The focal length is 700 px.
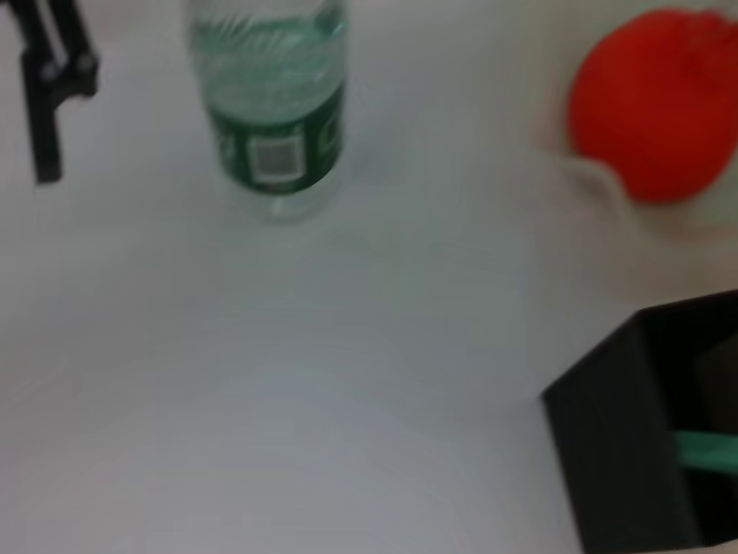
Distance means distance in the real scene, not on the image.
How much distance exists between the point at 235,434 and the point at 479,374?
113 millimetres

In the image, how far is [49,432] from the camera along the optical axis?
30.8 centimetres

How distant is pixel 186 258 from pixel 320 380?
0.087m

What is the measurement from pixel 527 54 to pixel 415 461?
228 mm

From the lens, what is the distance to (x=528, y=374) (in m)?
0.326

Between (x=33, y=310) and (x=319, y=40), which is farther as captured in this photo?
(x=33, y=310)

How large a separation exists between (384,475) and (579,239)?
0.493 ft

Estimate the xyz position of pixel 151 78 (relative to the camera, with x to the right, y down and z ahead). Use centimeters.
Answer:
(-11.4, -10.4, 37.4)

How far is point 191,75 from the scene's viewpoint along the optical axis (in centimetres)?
37.7

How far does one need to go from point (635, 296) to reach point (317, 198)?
160mm

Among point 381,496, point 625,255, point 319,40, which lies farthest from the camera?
point 625,255

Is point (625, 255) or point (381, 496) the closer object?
point (381, 496)

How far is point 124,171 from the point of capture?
354 millimetres

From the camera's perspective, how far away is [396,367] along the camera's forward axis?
32.4 cm

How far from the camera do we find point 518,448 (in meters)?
0.314

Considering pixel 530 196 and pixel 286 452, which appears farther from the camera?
pixel 530 196

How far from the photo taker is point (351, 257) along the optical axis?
1.123 ft

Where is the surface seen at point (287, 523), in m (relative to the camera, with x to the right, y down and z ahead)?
(-0.034, 0.104, 0.299)

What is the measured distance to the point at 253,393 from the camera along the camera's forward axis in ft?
1.041

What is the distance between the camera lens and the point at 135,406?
313mm

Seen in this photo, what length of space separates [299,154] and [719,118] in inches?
7.21

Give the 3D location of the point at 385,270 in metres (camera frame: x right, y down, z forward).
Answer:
(0.008, -0.003, 0.341)

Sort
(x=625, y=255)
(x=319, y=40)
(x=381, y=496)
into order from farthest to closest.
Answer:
(x=625, y=255) → (x=381, y=496) → (x=319, y=40)
